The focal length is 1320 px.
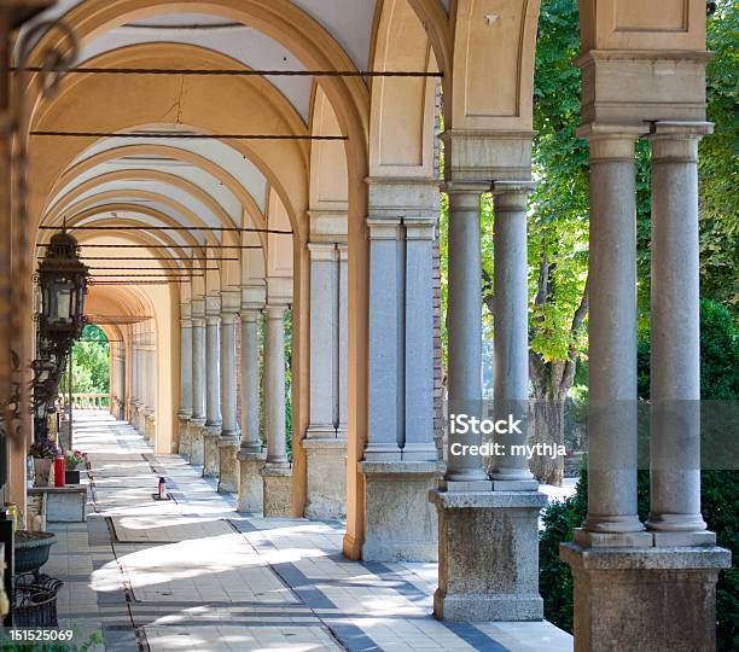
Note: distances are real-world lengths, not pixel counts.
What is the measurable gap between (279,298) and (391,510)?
30.1 ft

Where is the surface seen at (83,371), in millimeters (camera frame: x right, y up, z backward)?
(-16793, -2663, -77562)

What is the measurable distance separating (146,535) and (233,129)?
5.77 metres

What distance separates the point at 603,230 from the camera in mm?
7676

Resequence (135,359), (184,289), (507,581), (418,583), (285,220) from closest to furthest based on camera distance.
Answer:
(507,581), (418,583), (285,220), (184,289), (135,359)

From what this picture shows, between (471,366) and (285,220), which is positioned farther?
(285,220)

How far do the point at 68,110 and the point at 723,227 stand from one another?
8822mm

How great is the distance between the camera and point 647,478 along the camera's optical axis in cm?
1033

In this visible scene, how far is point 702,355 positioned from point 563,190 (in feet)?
24.7

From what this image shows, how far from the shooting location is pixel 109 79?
59.4 ft

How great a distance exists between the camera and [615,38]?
7641 mm

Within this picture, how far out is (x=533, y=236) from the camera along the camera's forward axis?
26.0 m

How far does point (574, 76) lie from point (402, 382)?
19.6ft

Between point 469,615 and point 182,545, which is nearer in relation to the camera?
point 469,615

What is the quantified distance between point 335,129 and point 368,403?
486 centimetres

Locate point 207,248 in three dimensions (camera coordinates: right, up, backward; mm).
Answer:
(-3704, 1776, -30078)

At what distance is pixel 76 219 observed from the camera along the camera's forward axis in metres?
29.2

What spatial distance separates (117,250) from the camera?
1487 inches

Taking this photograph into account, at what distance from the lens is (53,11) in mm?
13086

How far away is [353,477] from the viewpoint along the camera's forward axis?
46.1 ft

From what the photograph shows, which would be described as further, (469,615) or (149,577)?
(149,577)

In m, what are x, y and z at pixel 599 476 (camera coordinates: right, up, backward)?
(1.33, -0.87, -7.61)

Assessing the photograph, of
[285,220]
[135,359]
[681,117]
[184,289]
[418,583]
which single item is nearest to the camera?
[681,117]
